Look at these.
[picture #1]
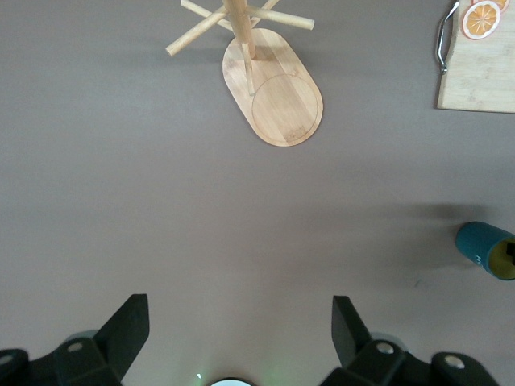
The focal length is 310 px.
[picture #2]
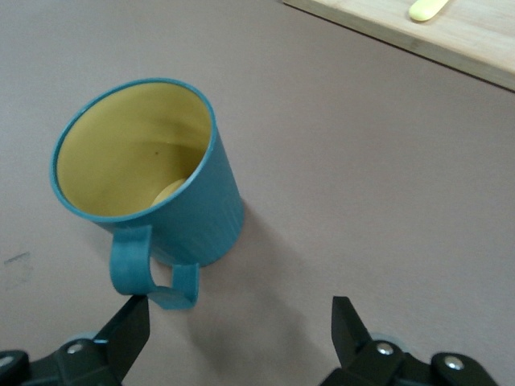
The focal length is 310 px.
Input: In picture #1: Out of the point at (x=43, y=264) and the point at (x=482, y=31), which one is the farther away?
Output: the point at (x=43, y=264)
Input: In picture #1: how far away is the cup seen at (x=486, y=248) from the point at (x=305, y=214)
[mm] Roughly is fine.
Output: About 319 millimetres.
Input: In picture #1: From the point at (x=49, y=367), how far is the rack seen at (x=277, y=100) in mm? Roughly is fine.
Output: Somewhere around 527 millimetres.
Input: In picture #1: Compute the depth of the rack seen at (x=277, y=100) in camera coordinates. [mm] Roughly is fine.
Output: It's about 567 millimetres away.
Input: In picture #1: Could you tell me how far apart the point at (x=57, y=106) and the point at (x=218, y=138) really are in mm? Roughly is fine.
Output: approx 311 millimetres
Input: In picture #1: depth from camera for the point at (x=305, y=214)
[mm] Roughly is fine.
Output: Estimated at 619 millimetres.
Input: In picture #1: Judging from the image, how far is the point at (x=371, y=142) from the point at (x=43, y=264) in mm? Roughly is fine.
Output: About 718 millimetres apart.
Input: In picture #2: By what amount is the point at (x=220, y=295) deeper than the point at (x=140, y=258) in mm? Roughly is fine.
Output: The point at (x=220, y=295) is 77 millimetres farther back.
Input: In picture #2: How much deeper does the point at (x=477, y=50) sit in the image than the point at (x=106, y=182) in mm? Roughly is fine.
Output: My estimate is 77 millimetres.
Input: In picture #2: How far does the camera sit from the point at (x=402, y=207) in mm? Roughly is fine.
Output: Approximately 216 millimetres.
